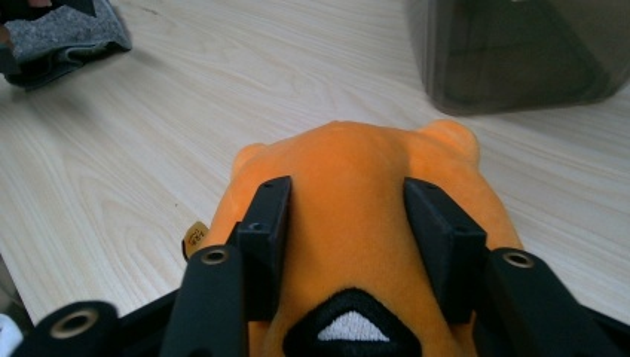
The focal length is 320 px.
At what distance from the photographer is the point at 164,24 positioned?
0.408 m

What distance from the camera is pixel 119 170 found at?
25.6 centimetres

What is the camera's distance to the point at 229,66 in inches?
12.62

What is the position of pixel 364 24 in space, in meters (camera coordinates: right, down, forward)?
(0.050, -0.155, 0.324)

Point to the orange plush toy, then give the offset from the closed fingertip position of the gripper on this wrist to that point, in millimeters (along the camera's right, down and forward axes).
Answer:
[357, 216], offset (3, 4, -25)

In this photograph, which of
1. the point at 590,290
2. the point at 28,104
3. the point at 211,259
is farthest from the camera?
the point at 28,104

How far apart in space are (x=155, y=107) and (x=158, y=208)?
121 millimetres

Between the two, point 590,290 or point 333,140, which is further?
point 590,290

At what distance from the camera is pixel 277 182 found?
100mm

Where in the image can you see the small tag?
(193, 240)

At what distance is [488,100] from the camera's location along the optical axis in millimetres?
214

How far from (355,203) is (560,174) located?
16.4 centimetres

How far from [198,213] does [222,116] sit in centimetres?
9.5

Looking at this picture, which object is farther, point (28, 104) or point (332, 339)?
point (28, 104)

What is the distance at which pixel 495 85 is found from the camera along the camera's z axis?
0.204 meters

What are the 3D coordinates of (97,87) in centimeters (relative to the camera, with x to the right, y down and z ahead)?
(-23.2, -9.7, 34.1)

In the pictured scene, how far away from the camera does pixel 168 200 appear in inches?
8.95

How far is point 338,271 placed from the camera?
78mm

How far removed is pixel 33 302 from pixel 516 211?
29.0cm
